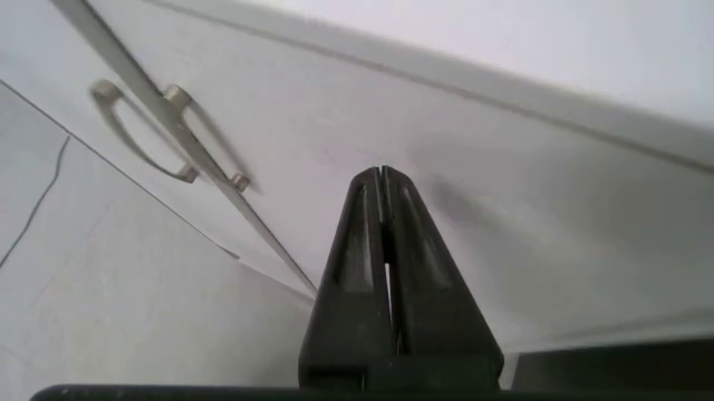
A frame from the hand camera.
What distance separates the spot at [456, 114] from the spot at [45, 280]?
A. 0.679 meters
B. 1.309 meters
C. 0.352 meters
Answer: B
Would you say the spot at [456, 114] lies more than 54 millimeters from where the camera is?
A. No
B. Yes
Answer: B
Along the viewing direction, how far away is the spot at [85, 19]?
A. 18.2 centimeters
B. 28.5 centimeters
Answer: A
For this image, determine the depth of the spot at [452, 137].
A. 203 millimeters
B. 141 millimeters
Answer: B
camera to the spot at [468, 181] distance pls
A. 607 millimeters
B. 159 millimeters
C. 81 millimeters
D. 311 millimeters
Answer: B
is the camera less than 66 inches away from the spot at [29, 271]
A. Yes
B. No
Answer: A
